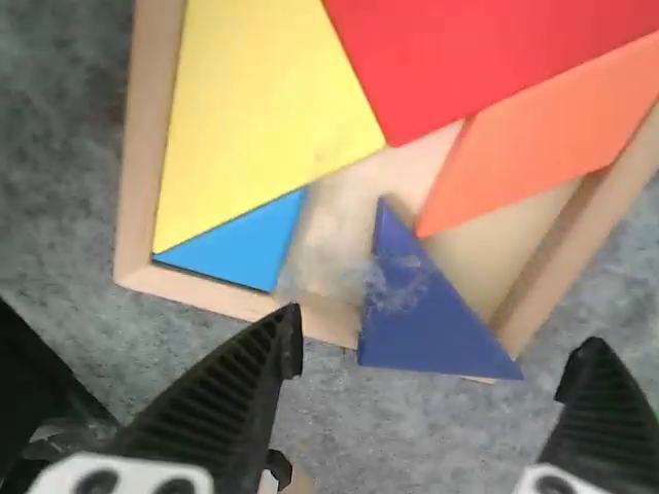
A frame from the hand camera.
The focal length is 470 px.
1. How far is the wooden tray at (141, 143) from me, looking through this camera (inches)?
4.8
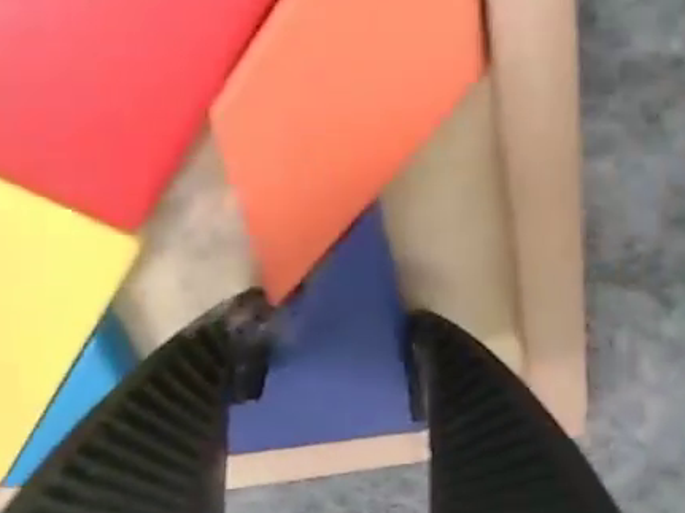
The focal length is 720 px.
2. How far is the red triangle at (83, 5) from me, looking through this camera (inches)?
3.6
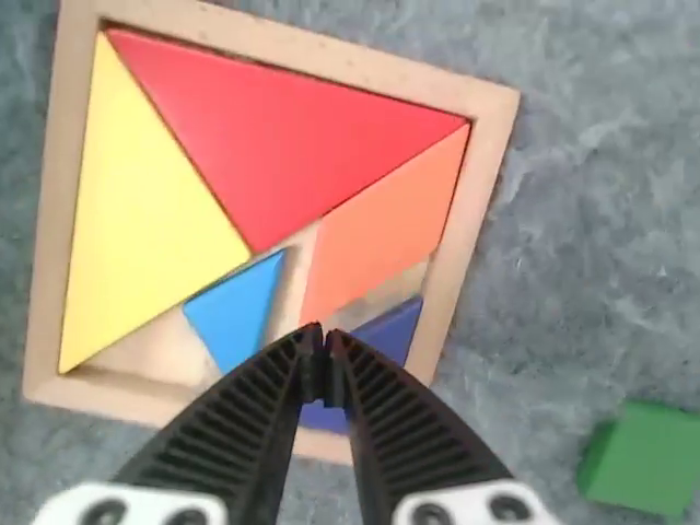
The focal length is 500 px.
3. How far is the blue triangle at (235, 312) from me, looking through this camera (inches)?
6.2
